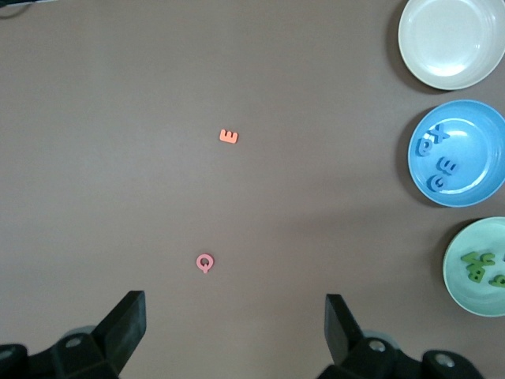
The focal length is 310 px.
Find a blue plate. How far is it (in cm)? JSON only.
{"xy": [456, 148], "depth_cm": 58.2}
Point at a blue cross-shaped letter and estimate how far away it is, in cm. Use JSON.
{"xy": [437, 132], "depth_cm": 57.6}
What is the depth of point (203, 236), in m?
0.605
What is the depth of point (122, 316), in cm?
12.5
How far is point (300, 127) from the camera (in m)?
0.584
